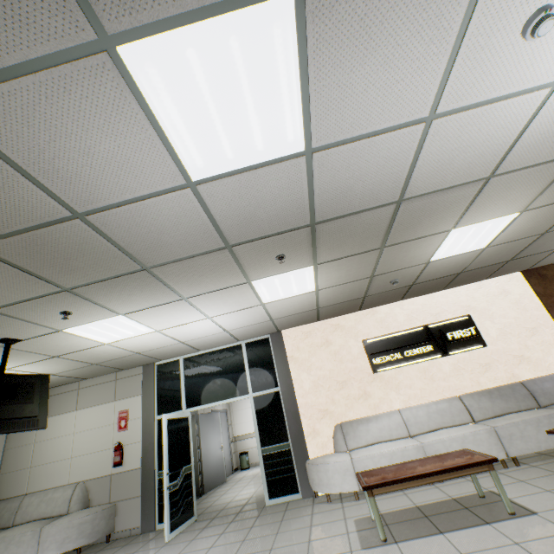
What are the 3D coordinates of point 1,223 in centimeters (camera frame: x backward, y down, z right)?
(-226, -43, -225)

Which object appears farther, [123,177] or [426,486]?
[426,486]

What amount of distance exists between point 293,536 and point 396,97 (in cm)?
519

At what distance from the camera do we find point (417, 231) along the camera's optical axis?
380 centimetres

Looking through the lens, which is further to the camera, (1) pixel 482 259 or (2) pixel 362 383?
(2) pixel 362 383

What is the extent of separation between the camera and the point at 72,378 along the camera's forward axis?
22.0ft

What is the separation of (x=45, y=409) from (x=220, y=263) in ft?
12.7

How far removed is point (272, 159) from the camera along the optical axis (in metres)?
2.27

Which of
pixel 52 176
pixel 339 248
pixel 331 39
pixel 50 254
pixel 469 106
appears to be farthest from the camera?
pixel 339 248

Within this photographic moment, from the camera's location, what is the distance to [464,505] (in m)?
3.52

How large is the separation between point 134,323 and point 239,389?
9.85 feet

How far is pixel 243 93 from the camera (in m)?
1.75

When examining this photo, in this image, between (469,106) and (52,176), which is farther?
(469,106)

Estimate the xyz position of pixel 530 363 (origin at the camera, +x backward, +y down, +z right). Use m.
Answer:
(-5.70, 1.79, 5.21)

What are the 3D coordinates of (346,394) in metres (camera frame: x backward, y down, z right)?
(-5.97, 2.53, 1.50)

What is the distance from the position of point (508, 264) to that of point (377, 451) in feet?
15.4

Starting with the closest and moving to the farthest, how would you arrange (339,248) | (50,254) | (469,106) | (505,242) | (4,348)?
(469,106) < (50,254) < (339,248) < (4,348) < (505,242)

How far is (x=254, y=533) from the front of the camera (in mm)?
4176

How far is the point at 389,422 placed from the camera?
17.8 feet

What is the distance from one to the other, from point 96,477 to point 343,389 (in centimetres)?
573

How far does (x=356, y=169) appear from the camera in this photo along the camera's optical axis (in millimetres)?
2535

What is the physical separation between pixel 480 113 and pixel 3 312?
5.49 m

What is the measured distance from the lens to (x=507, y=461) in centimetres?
472
